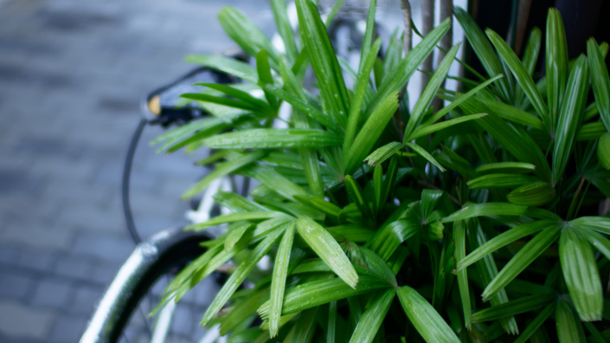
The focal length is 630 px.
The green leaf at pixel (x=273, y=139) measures 25 mm across.
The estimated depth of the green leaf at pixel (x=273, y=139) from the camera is 800 mm.
